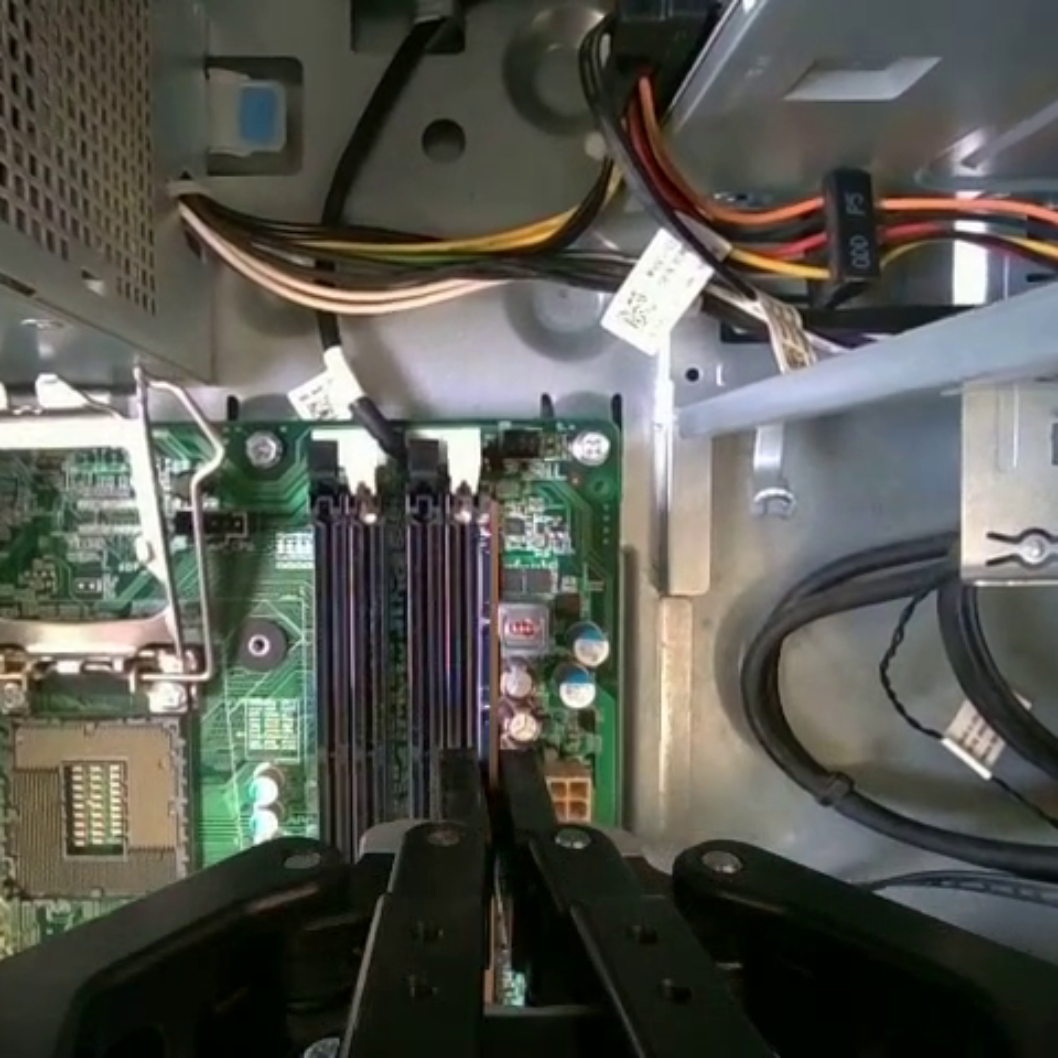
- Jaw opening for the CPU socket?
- ~4 cm
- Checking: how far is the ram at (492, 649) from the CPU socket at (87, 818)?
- ~10 cm
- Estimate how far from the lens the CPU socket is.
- ~19 cm
